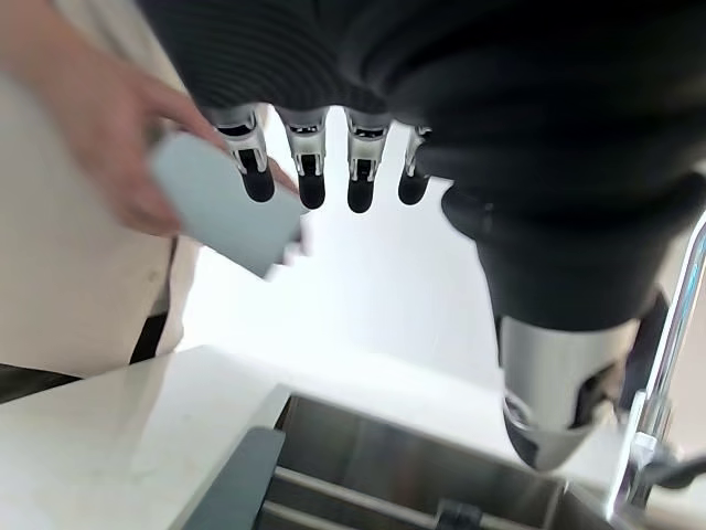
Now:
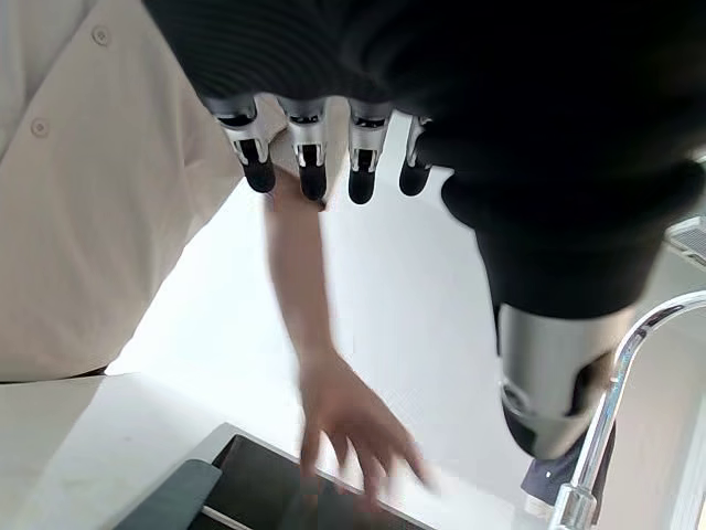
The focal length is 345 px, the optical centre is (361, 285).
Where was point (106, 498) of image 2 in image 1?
[177, 482]
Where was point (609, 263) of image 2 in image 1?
on the gripper
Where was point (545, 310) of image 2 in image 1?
on the gripper
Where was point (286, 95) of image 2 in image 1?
on the gripper
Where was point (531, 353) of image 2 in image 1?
on the gripper
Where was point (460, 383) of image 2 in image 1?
hidden
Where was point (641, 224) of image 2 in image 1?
on the gripper
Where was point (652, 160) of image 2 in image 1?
on the gripper
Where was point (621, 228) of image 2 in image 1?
on the gripper
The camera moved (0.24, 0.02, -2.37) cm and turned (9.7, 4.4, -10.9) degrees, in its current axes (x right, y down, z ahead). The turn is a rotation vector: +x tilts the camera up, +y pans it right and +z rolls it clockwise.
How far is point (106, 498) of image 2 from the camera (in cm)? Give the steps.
In image 1: (177, 482)
Lens distortion: small
Corrected for the turn = (177, 482) rotated by (-9.7, -4.4, 10.9) degrees = (70, 532)
Shift in x = 70 - 106 = -36 px
Pixels from centre = 70 - 361 = -291 px
Depth = (focal length * move right - pixels from centre * move ahead) / shift = (345 * 0.24 - (-291) * (-2.37)) / (-36) = (82.8 - 689.67) / (-36) = -606.87 / (-36) = 16.9 cm
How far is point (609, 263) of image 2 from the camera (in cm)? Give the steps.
In image 1: it moves with the camera, so can't triangulate
Depth by eye ≈ 5.4 cm
